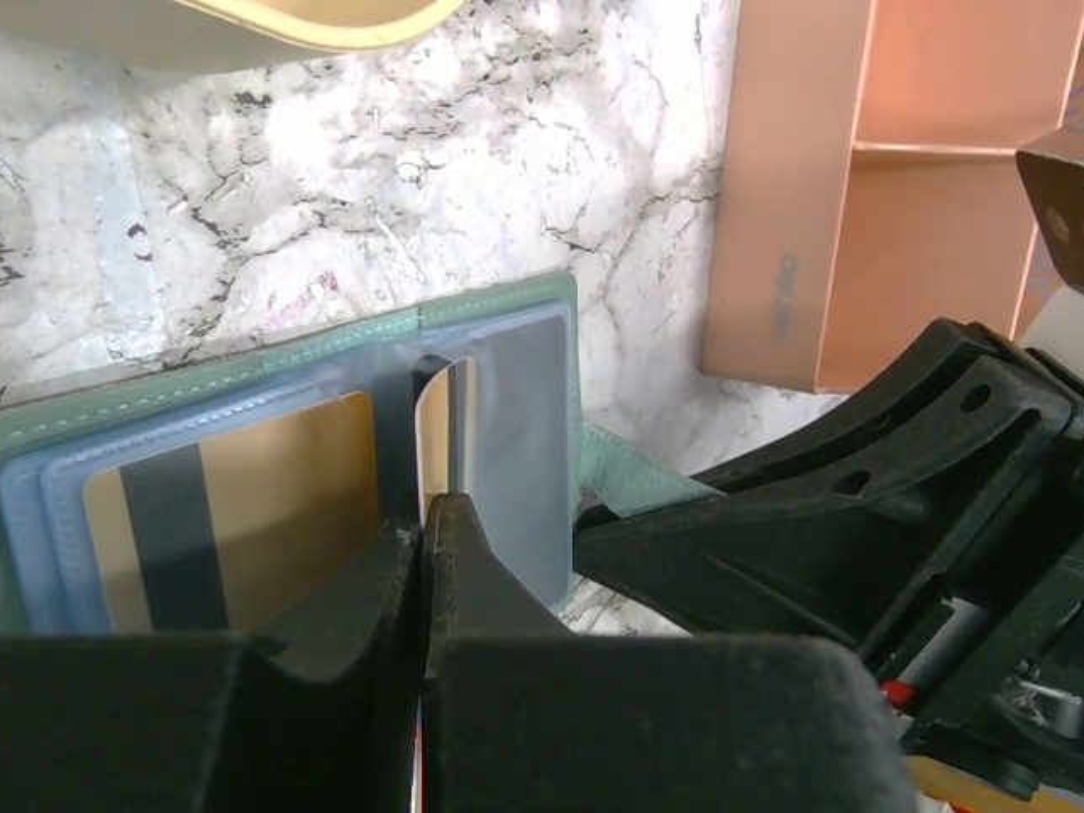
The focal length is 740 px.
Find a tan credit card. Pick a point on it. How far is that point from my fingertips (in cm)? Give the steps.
Where the fingertips would meet: at (429, 507), depth ≈ 14.9 cm
Tan credit card: at (232, 517), depth ≈ 12.9 cm
Forward = object depth − fingertip depth = 12.9 − 14.9 = -2.0 cm
Right of the fingertips ≈ -3.4 cm
Down from the fingertips ≈ -0.1 cm
Distance = √(forward² + right² + down²) = √((-2.0)² + (-3.4)² + (-0.1)²) = 3.9 cm
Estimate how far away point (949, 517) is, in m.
0.171
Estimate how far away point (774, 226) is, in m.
0.252
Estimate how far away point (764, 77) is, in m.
0.246
